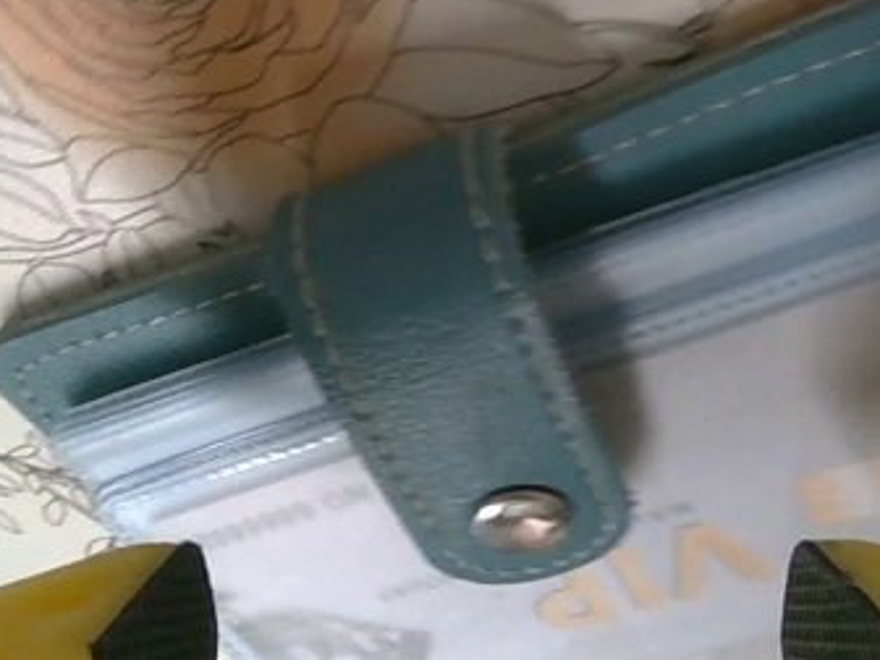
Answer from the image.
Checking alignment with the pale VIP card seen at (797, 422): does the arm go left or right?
Right, as far as I can tell.
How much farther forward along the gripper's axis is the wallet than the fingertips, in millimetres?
That'd be 5 millimetres.
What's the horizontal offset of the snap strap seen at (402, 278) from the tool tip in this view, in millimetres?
Estimate: 8 millimetres to the left.
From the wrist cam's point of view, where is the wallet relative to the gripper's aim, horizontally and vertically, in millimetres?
Needs 0 millimetres to the right and 14 millimetres up to point at the wallet.
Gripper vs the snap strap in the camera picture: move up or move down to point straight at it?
Should be up.
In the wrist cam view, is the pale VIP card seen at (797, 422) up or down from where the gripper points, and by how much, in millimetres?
Target offset 8 millimetres up.
